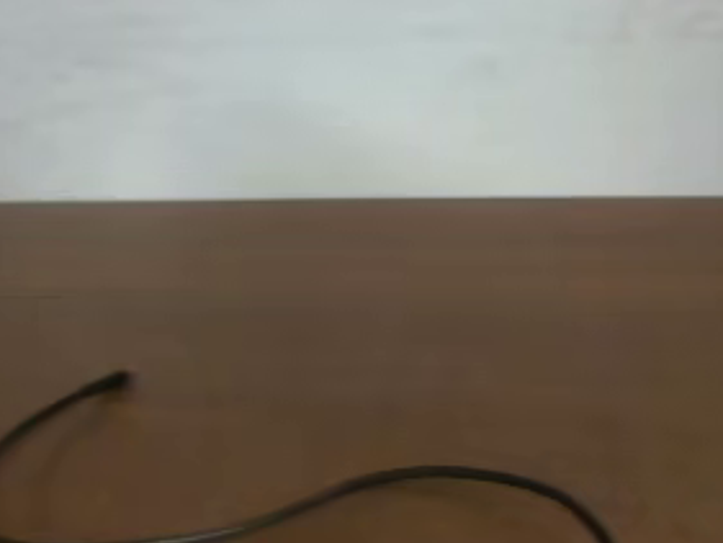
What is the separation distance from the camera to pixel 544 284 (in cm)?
50.5

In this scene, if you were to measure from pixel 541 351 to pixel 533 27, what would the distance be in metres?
0.244

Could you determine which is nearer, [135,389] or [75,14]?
[135,389]

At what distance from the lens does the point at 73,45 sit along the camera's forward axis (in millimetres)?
661

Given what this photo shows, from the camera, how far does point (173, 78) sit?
2.140 feet

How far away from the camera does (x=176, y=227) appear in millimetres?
653

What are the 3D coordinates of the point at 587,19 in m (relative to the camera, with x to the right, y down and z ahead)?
(0.152, -0.168, 0.554)

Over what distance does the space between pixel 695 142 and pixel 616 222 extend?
3.24 inches

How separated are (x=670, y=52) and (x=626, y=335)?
21.9cm

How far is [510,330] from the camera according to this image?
46.2 centimetres

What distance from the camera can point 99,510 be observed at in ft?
1.227

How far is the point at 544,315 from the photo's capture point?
0.471 m

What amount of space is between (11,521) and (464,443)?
20.5 cm

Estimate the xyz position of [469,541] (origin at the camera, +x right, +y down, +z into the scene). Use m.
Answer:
(0.043, 0.108, 0.329)

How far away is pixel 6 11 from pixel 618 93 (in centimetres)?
46.8

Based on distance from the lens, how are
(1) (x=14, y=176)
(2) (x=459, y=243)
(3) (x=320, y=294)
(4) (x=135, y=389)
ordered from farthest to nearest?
(1) (x=14, y=176), (2) (x=459, y=243), (3) (x=320, y=294), (4) (x=135, y=389)

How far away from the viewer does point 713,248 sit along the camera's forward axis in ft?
1.701

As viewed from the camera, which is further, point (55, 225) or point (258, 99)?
point (55, 225)

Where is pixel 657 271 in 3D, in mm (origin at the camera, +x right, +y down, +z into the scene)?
(181, 0, 501)

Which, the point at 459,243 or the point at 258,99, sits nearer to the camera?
the point at 459,243

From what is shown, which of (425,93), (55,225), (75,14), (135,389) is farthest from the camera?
(55,225)

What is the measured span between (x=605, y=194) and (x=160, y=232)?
33.6 centimetres

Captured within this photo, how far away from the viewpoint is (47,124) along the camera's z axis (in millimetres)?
701
